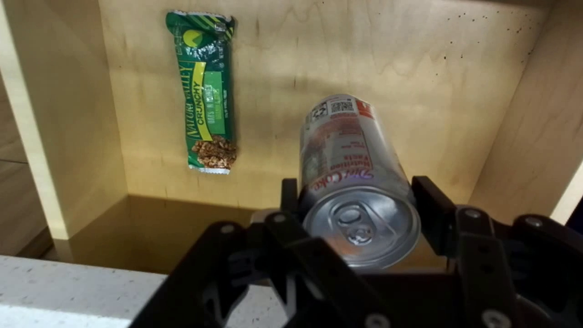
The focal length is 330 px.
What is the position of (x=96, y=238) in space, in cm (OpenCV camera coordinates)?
(-17.3, 6.6, 29.3)

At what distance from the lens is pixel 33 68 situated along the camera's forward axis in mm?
207

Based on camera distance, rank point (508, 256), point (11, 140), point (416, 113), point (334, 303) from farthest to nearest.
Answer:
1. point (11, 140)
2. point (416, 113)
3. point (508, 256)
4. point (334, 303)

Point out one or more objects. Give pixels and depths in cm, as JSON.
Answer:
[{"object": "can", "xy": [350, 141], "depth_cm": 16.7}, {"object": "green Nature Valley bar", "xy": [204, 91], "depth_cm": 25.6}]

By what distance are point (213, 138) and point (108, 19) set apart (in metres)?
0.122

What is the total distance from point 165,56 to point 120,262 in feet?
0.683

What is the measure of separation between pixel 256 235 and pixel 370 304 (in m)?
0.057

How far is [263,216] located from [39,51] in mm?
190

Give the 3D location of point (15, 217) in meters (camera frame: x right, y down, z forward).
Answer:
(-0.247, 0.047, 0.297)

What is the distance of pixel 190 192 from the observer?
1.082 ft

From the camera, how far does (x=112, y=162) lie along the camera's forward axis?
0.989ft

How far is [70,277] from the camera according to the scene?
21.4cm

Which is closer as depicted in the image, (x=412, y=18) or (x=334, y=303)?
(x=334, y=303)

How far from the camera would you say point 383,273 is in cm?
9.8

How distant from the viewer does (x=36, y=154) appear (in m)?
0.225

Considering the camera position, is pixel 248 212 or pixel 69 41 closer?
pixel 69 41

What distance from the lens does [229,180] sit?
1.054 feet

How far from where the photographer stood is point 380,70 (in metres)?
0.270
